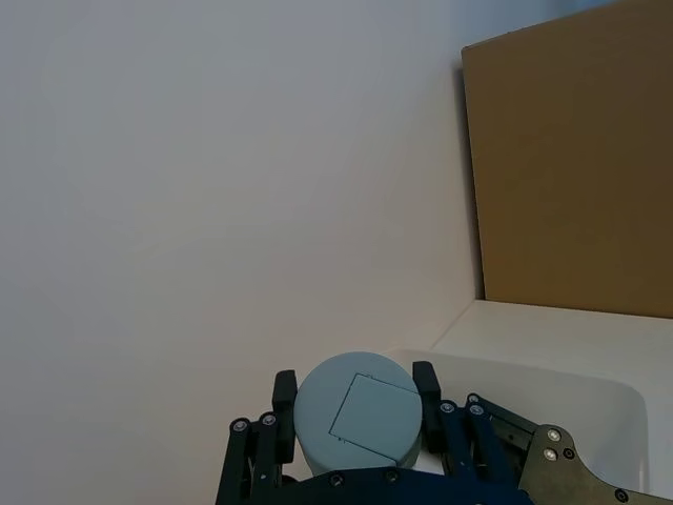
Q1. Estimate the camera's range to pixel (x=292, y=293).
A) 0.25 m
B) 1.01 m
C) 2.04 m
D) 0.50 m
A1. D

Q2. depth from camera for pixel (x=154, y=229)
A) 0.19 m
B) 0.37 m
A2. B

Q3. What's the distance from my viewpoint to pixel (x=617, y=119)?
A) 1.23 m
B) 0.66 m
C) 2.27 m
D) 4.18 m
A3. B

Q4. Determine the additional camera distance of pixel (x=216, y=24) over pixel (x=98, y=215).
A) 0.02 m
B) 0.07 m
C) 0.04 m
A4. B

